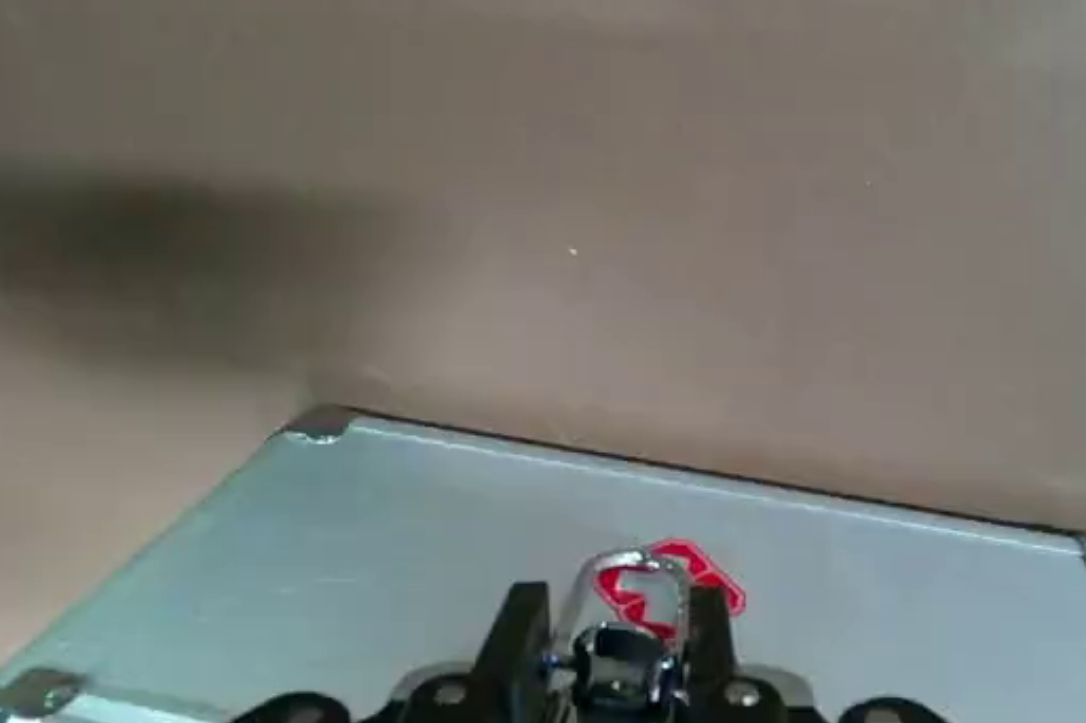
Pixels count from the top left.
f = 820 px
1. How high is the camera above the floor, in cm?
The camera is at 20 centimeters.
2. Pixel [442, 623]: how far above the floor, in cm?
It's 8 centimeters up.
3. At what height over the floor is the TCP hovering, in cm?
I'd estimate 9 centimeters.
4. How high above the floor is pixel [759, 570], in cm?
It's 4 centimeters up.
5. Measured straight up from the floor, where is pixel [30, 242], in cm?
Its height is 0 centimeters.
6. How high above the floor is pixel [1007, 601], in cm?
It's 4 centimeters up.
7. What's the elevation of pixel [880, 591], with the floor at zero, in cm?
Its height is 4 centimeters.
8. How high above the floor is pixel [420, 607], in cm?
It's 7 centimeters up.
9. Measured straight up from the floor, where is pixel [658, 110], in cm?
Its height is 0 centimeters.
